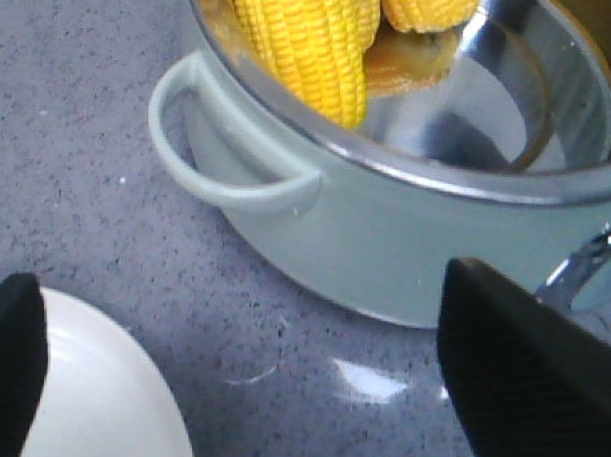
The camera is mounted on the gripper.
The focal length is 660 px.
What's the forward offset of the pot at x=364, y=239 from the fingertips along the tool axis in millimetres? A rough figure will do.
113 mm
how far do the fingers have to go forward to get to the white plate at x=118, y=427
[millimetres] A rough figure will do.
118 mm
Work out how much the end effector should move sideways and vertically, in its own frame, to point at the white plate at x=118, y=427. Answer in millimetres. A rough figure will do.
left: 52 mm / down: 145 mm
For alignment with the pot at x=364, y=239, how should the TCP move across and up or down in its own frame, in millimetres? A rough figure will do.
right: 46 mm / down: 52 mm
